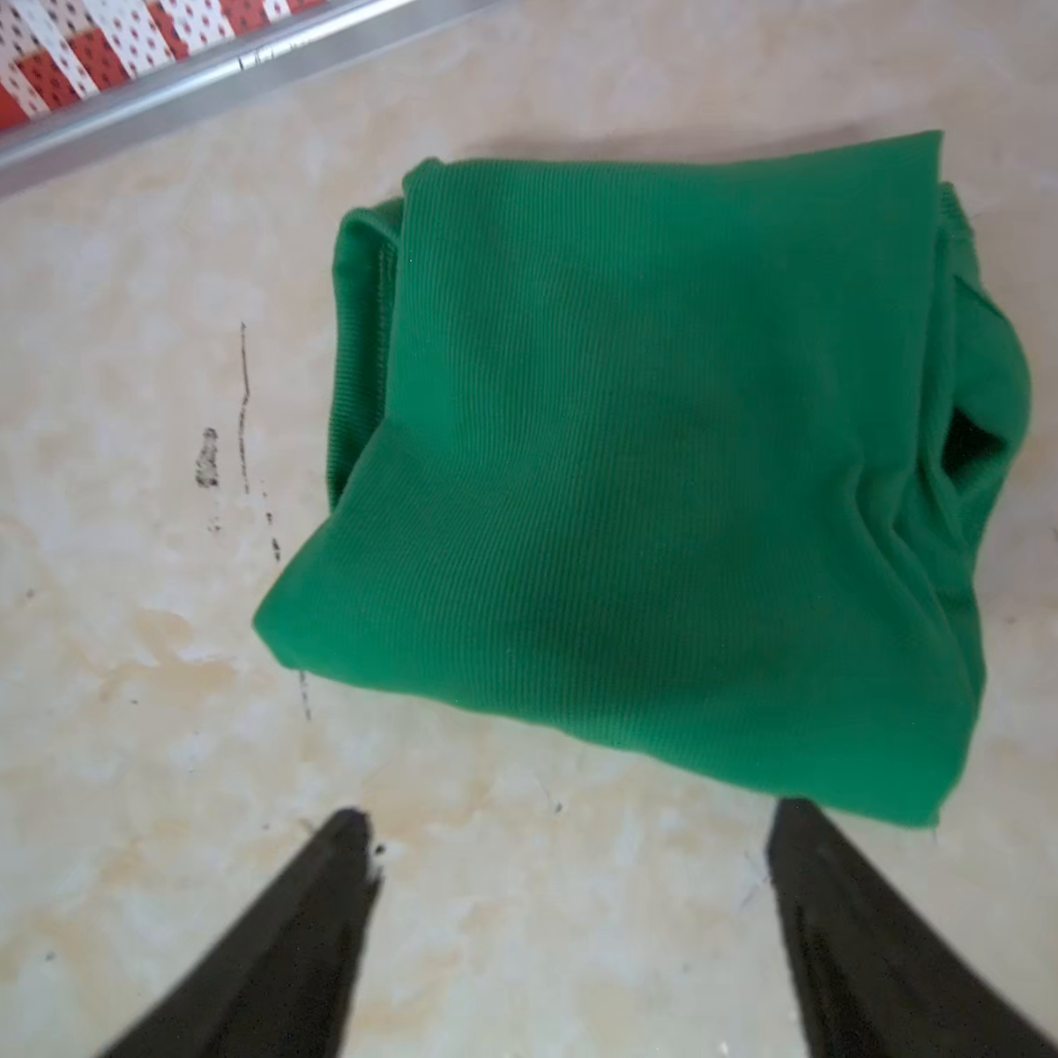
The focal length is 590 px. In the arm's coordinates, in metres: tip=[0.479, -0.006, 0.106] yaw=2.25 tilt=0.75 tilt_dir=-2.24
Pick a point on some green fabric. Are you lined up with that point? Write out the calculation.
Green fabric: pixel (681, 406)
Where the gripper would land if lowered vertically: (623, 776)
Error right in the image ≈ 0.023 m
Error up in the image ≈ 0.088 m
Image right, in the arm's axes = (cos(yaw), sin(yaw)) = (cos(2.25), sin(2.25)) = (-0.628, 0.778)
Image up, in the arm's axes = (-sin(yaw), cos(yaw)) = (-0.778, -0.628)
Move = error right × image right + error up × image up = 0.023 × (-0.628, 0.778) + 0.088 × (-0.778, -0.628) = (-0.083, -0.037) m
New position = tip + move = (0.479, -0.006) + (-0.083, -0.037) = (0.396, -0.043) m
Distance to move = √((-0.083)² + (-0.037)²) = 0.091 m
Lined up (within 0.02 m)? 0.091 ≥ 0.02, so no
